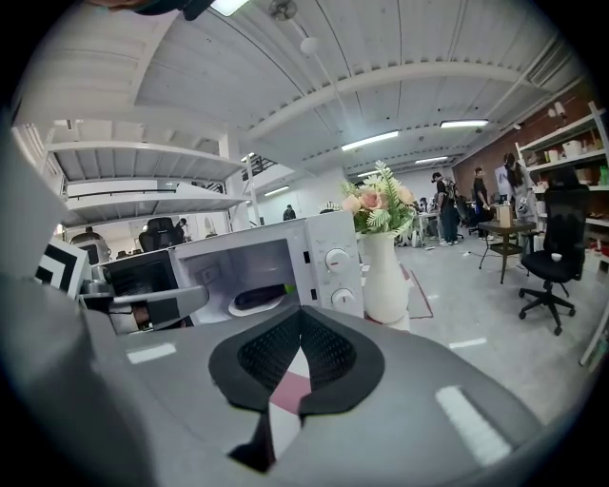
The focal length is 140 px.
Prompt: How far into the scene is the spot at pixel (226, 170), counting from the camera?
Response: Judging by eye, the spot at pixel (226, 170) is 62.0 inches from the camera.

Prompt: The plate seen at (235, 310) — depth?
Response: From the lens, the plate seen at (235, 310) is about 12.3 inches away.

Prompt: Is the gap between the camera and the spot at pixel (356, 119) smaller than 200 inches? Return a boolean.
Response: True

Prompt: Distance, the spot at pixel (356, 272) to the plate seen at (235, 310)?
Response: The estimated distance from the plate seen at (235, 310) to the spot at pixel (356, 272) is 11.7 inches.

Prompt: how far is it the spot at pixel (342, 260) to the spot at pixel (302, 364)
Response: Straight-line distance, the spot at pixel (342, 260) to the spot at pixel (302, 364): 8.0 inches.

Prompt: From where this photo was taken, how far away is the spot at pixel (302, 364)?
Response: The spot at pixel (302, 364) appears at a camera distance of 8.0 inches.

Prompt: Please report the distance between the lens and the spot at pixel (387, 178).
Response: The spot at pixel (387, 178) sits 8.2 inches from the camera.

Prompt: Can you tell how far the spot at pixel (342, 260) is from the camera?
Response: The spot at pixel (342, 260) appears at a camera distance of 8.7 inches.

